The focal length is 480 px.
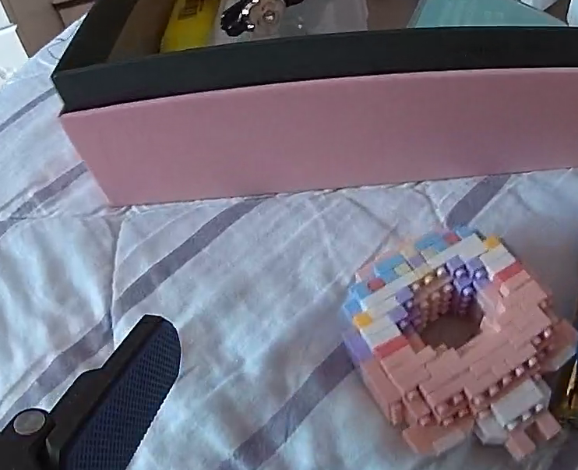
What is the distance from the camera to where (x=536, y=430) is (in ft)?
0.308

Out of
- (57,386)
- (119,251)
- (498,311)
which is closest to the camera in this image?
(498,311)

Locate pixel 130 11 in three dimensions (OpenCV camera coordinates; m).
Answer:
(-0.066, -0.085, 0.169)

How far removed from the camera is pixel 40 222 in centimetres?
16.6

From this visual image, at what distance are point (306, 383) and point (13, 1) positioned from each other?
1.011 m

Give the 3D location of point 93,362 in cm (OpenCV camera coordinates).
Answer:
(-5.9, 3.9, 13.3)

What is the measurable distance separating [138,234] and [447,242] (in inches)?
3.93

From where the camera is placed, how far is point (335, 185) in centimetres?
15.6

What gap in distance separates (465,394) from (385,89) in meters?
0.080

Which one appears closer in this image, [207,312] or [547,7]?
[207,312]

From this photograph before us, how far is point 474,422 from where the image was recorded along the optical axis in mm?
98

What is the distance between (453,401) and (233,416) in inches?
2.22

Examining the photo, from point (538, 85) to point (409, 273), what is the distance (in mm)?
66

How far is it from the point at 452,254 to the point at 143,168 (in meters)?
0.099

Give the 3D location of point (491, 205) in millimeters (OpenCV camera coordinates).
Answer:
(65, -9, 144)

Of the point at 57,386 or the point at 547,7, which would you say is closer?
the point at 57,386

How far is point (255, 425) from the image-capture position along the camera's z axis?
0.385 feet

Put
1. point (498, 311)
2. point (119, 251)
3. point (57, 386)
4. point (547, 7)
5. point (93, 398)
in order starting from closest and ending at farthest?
point (93, 398) < point (498, 311) < point (57, 386) < point (119, 251) < point (547, 7)

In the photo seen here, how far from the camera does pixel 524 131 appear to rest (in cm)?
13.3

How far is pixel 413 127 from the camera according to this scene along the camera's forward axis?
0.134 meters

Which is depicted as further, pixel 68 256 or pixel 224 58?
pixel 68 256

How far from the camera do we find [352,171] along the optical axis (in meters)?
0.151

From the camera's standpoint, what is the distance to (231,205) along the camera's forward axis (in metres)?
0.160
